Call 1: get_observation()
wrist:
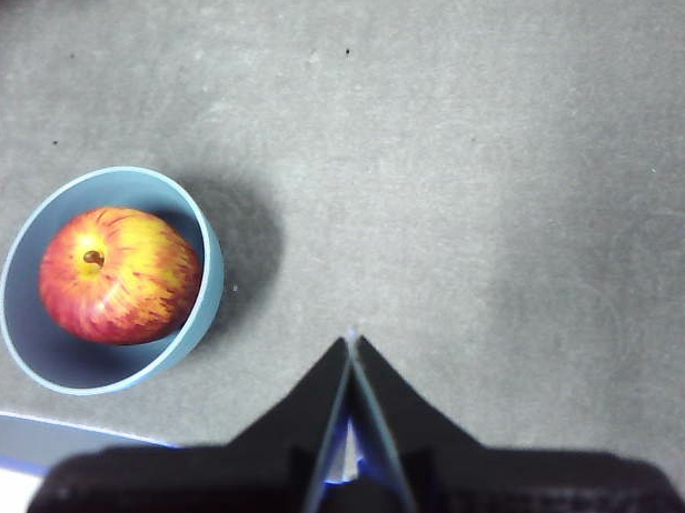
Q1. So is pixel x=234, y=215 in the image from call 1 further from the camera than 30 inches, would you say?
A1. No

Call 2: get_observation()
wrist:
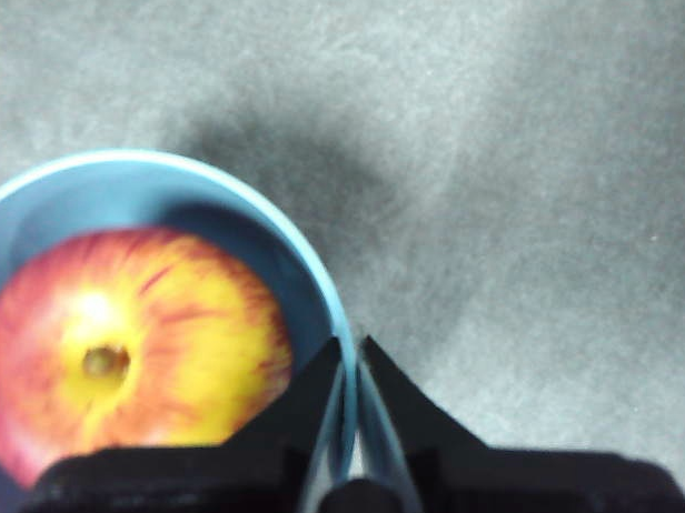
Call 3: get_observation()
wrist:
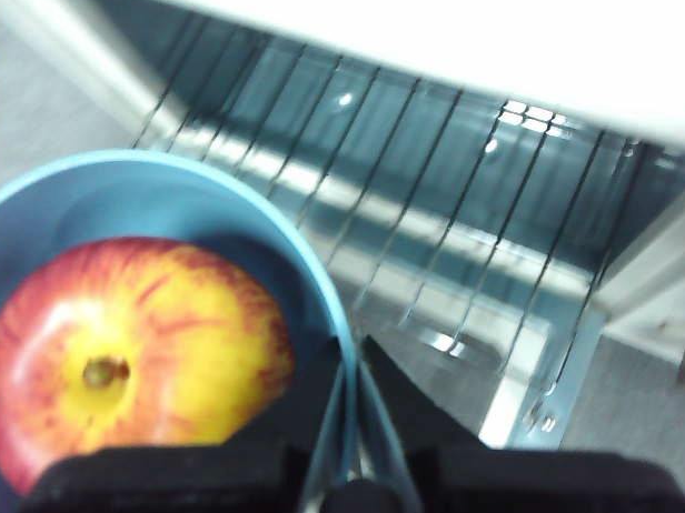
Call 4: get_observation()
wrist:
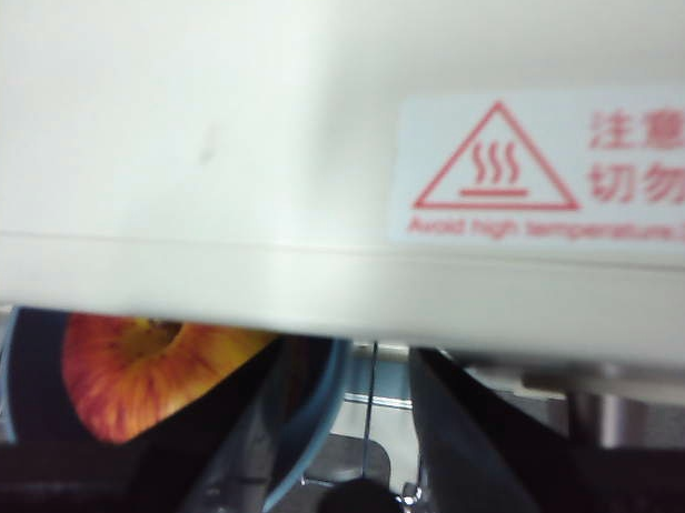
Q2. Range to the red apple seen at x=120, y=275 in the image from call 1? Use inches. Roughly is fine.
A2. Depth: 10 inches.

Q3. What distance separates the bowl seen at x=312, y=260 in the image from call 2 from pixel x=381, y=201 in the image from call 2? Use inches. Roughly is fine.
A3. Straight line: 2 inches.

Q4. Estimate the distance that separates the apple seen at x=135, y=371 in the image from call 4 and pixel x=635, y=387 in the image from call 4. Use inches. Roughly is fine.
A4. I get 5 inches.

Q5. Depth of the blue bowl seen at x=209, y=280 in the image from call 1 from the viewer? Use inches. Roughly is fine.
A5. Somewhere near 10 inches.

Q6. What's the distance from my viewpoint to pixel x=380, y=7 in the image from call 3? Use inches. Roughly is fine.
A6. Pixel x=380, y=7 in the image from call 3 sits about 5 inches away.

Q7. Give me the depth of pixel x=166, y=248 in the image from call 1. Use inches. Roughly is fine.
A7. Estimated at 10 inches.

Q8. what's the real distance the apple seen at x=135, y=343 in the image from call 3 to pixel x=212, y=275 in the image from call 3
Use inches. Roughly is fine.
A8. It's about 1 inch.

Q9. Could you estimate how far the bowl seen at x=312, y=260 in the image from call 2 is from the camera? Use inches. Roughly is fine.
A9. It's about 5 inches away.

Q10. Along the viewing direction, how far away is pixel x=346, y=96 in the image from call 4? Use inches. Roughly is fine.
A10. Maybe 3 inches.

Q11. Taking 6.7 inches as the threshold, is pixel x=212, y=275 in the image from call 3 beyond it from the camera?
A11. No

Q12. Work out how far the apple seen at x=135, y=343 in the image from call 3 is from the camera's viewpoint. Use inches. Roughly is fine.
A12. Close to 5 inches.

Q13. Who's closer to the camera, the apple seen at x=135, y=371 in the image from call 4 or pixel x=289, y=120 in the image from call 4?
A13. Pixel x=289, y=120 in the image from call 4 is closer to the camera.

